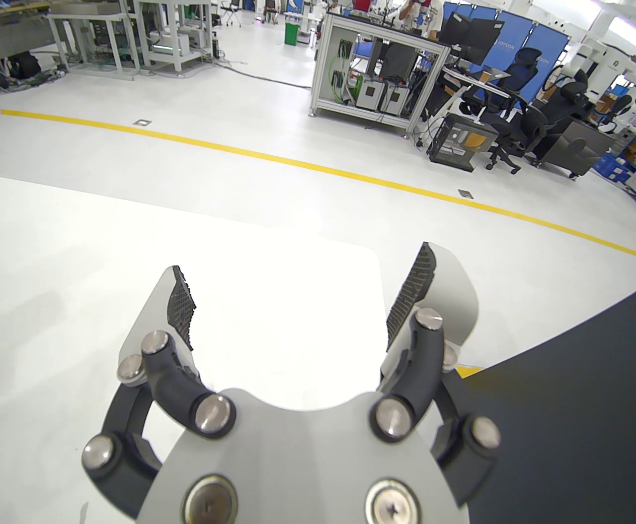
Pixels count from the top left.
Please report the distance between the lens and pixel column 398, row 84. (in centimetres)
Maybe 244.4 centimetres.

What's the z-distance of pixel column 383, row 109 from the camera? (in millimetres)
It's roughly 2524 millimetres from the lens.

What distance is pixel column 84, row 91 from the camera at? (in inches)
Maybe 95.4 inches.

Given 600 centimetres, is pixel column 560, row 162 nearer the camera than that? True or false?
True

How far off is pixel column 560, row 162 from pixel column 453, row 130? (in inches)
Roughly 78.1 inches.

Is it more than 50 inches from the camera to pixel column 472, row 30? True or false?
True

